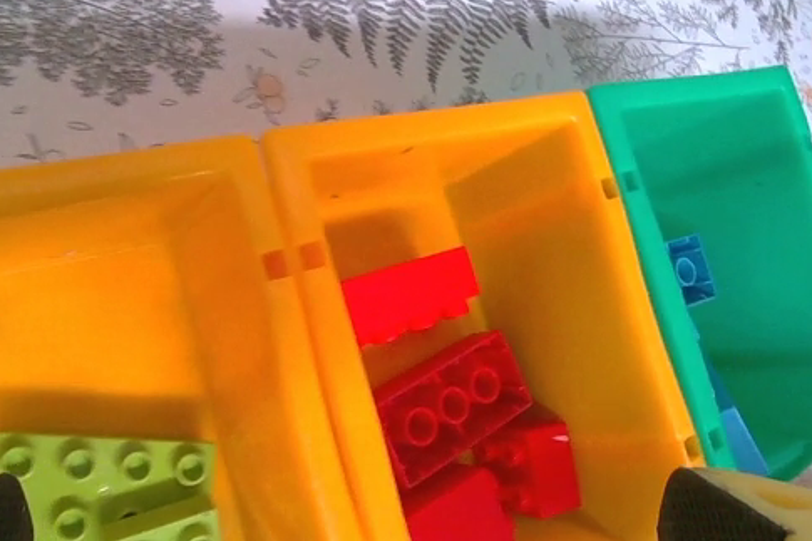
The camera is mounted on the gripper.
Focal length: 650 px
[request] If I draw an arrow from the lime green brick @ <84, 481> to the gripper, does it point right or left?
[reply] Right.
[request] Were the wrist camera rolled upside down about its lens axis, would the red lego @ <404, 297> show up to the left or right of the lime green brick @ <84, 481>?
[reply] Left.
